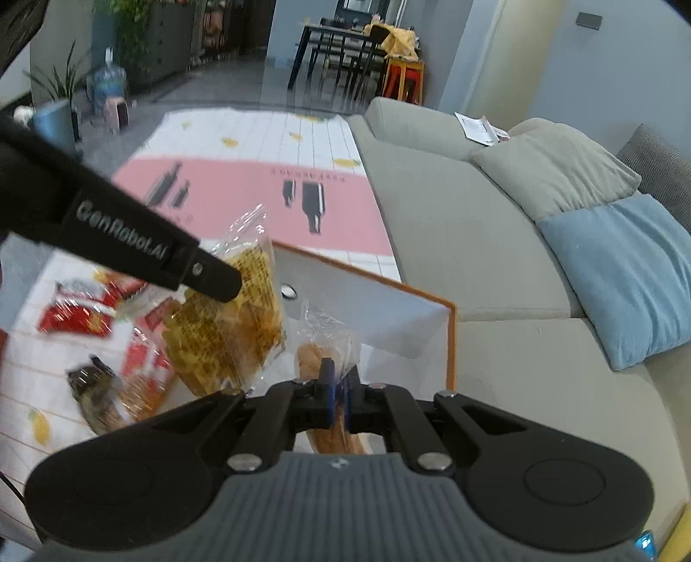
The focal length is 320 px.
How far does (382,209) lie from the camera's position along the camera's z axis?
2.065 feet

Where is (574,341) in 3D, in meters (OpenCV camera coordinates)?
(0.420, 0.087, 0.466)

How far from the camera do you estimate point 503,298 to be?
1.702ft

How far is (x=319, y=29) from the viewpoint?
237.1 cm

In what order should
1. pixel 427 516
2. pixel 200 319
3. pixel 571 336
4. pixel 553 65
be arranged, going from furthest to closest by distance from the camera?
pixel 553 65 > pixel 571 336 > pixel 200 319 > pixel 427 516

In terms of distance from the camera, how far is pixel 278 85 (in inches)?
111.69

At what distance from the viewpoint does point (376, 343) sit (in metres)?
0.389

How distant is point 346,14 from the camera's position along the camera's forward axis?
10.756 feet

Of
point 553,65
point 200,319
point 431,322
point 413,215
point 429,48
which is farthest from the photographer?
point 429,48

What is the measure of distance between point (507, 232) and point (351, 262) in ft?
1.363

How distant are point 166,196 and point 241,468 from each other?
0.602 m

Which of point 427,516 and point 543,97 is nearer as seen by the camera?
point 427,516

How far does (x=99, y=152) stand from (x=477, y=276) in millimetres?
1991

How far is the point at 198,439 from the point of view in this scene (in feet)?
0.197

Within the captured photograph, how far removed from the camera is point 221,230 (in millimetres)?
492

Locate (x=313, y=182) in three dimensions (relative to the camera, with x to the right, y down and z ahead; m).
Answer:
(-0.056, -0.231, 0.650)

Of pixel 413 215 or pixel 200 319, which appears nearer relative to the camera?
pixel 200 319

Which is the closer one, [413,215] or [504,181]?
[413,215]

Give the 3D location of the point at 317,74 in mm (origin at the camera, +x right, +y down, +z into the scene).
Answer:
(-308, -2853, 3543)

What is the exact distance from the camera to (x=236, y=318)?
16.0 centimetres

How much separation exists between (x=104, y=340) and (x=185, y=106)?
2452mm

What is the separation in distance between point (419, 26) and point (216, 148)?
307.9 cm

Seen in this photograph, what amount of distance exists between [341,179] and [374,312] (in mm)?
427
